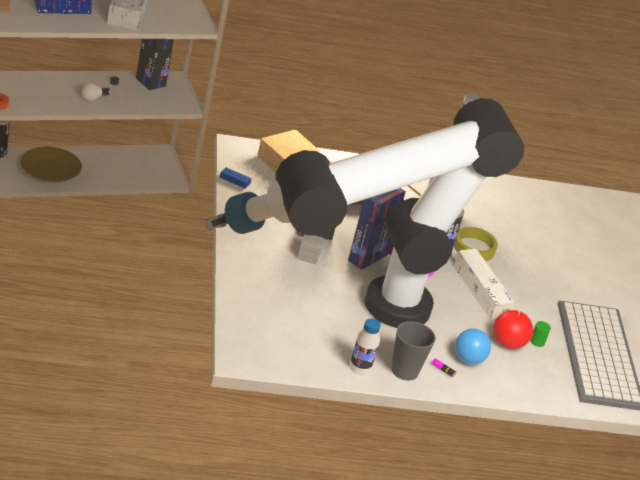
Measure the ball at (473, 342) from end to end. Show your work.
Physical size ≈ 6.9 cm
Edge pixels: (473, 328), (473, 364)
Apparent size = 364 - 328 = 36 px
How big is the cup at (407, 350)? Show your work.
Physical size ≈ 11.0 cm
Edge pixels: (395, 375), (421, 323)
Apparent size = √((421 - 395)² + (375 - 323)²) = 58 px
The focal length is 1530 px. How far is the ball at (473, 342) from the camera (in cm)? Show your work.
Distance from the camera = focal length · physical size / apparent size = 1530 · 6.9 / 36 = 293.2 cm
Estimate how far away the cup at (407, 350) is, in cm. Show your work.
Distance from the camera = focal length · physical size / apparent size = 1530 · 11.0 / 58 = 290.2 cm
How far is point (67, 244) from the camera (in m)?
4.571
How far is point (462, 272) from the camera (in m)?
3.198
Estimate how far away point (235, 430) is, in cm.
407.6
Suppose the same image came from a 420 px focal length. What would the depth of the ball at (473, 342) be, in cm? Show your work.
Distance from the camera = focal length · physical size / apparent size = 420 · 6.9 / 36 = 80.5 cm
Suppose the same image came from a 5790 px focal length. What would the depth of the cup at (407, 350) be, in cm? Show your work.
Distance from the camera = focal length · physical size / apparent size = 5790 · 11.0 / 58 = 1098.1 cm
